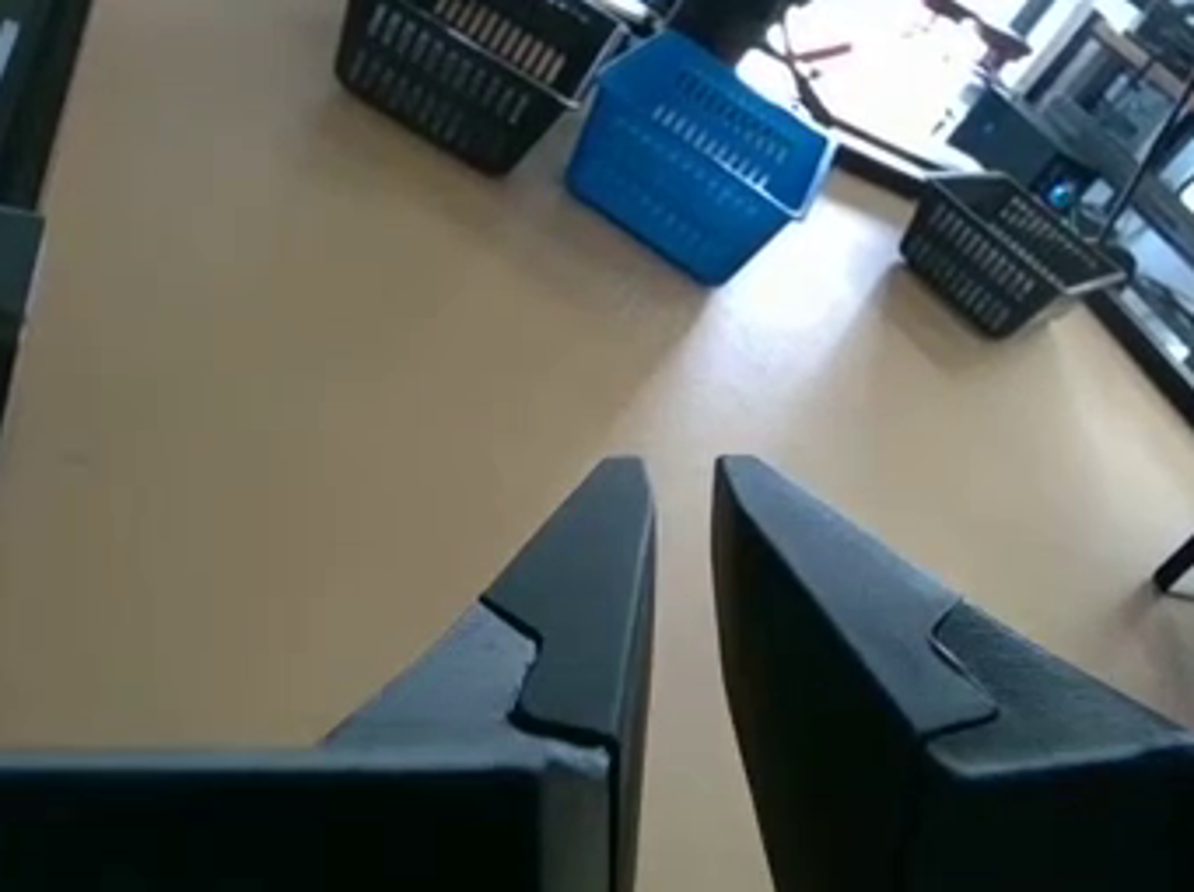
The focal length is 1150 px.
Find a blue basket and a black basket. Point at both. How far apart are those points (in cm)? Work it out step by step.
Blue basket: at (702, 169), depth ≈ 50.5 cm
Black basket: at (999, 250), depth ≈ 68.2 cm
Gap in the image plane ≈ 19.4 cm
Depth gap = 68.2 − 50.5 = 17.7 cm
Distance = √(gap in the image plane² + depth gap²) = √(19.4² + 17.7²) = 26.3 cm
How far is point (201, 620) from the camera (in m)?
0.254
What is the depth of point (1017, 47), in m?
4.080
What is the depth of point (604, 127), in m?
0.509
